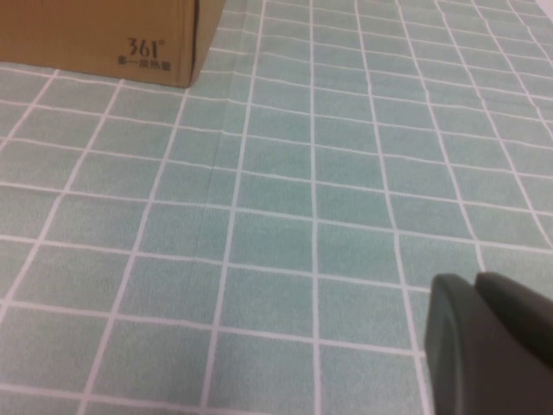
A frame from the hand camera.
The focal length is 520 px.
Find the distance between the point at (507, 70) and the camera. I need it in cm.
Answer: Close to 47.9 centimeters.
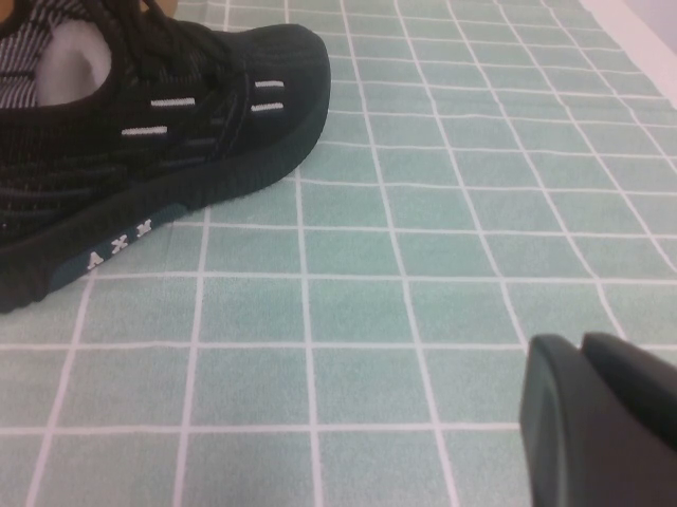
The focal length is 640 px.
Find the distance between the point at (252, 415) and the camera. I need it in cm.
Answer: Close to 24.6 centimeters.
